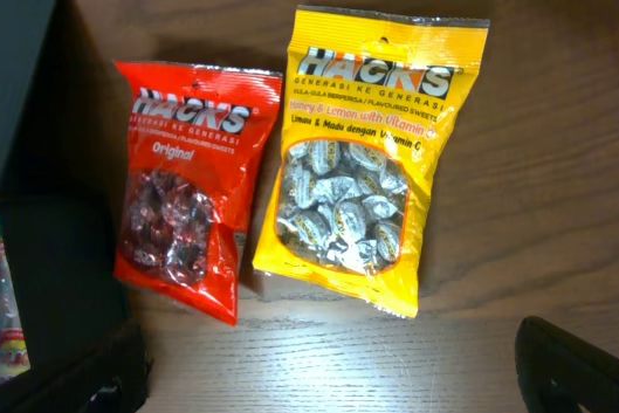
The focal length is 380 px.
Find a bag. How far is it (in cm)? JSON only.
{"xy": [383, 69], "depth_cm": 21.6}
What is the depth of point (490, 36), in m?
0.22
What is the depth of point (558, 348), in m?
0.08
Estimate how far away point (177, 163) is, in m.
0.25
